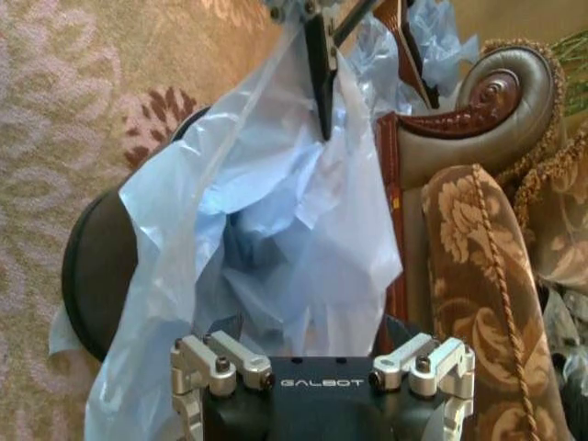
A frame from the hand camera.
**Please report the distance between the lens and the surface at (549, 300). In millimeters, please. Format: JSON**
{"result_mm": 988}

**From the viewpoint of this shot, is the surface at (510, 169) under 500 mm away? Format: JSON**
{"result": false}

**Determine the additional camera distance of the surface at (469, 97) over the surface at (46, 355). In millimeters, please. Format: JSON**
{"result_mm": 581}

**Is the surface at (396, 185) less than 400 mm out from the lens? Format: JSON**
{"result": false}

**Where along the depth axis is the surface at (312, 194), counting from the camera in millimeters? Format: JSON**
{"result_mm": 217}

